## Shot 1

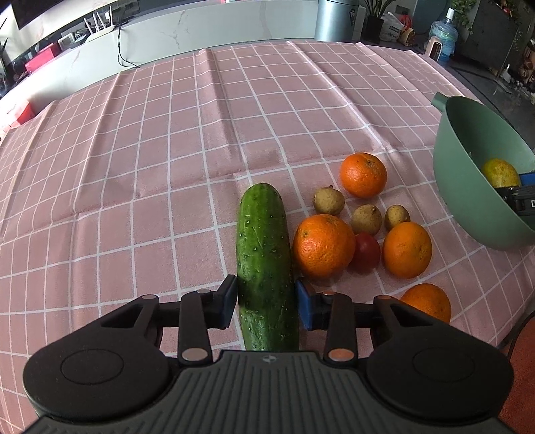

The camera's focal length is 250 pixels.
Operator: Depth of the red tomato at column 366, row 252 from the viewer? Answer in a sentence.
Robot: The distance from the camera to the red tomato at column 366, row 252 is 17.7 cm.
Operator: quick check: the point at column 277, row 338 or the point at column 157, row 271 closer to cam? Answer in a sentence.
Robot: Measured from the camera, the closer of the point at column 277, row 338 and the point at column 157, row 271 is the point at column 277, row 338.
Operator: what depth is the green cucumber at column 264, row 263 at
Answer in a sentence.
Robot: From the look of it, the green cucumber at column 264, row 263 is 14.9 cm from the camera.
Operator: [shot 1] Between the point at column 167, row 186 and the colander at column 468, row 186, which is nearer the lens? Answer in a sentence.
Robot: Of the colander at column 468, row 186 and the point at column 167, row 186, the lower depth value goes to the colander at column 468, row 186.
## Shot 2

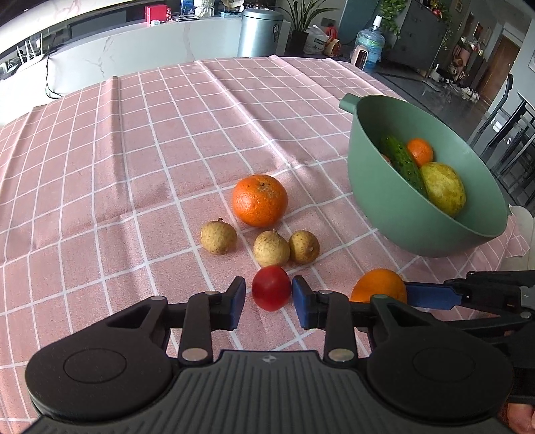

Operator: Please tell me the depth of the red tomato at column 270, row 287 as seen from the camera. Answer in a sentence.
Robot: The camera sees the red tomato at column 270, row 287 at a depth of 15.2 cm.
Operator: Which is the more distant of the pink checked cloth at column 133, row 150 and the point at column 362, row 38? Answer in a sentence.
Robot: Comparing the pink checked cloth at column 133, row 150 with the point at column 362, row 38, the object at greater depth is the point at column 362, row 38.
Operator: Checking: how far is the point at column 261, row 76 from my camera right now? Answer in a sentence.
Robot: In this image, the depth of the point at column 261, row 76 is roughly 39.0 cm.
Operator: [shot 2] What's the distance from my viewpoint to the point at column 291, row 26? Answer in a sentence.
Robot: The point at column 291, row 26 appears at a camera distance of 154.4 cm.
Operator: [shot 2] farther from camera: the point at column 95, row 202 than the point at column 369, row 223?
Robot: No
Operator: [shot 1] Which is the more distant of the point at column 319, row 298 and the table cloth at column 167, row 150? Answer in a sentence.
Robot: Seen from the camera, of the point at column 319, row 298 and the table cloth at column 167, row 150 the further one is the table cloth at column 167, row 150.
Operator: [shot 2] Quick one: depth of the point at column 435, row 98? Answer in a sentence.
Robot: The range from the camera to the point at column 435, row 98 is 206.9 cm.
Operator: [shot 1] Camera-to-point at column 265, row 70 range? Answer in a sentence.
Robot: In camera coordinates, the point at column 265, row 70 has a depth of 34.3 cm.
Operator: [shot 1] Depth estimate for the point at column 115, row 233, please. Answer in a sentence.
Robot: The distance between the camera and the point at column 115, row 233 comes out to 20.1 cm.
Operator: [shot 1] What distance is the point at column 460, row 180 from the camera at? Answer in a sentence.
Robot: The distance between the camera and the point at column 460, row 180 comes out to 17.3 cm.
